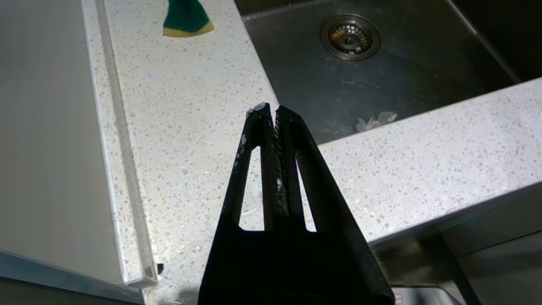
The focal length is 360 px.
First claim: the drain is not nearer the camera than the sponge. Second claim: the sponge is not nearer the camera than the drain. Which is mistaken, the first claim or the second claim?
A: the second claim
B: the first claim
A
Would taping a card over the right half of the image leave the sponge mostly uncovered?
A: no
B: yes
B
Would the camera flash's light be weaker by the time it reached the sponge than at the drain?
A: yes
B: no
B
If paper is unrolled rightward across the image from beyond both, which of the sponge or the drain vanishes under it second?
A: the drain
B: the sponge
A
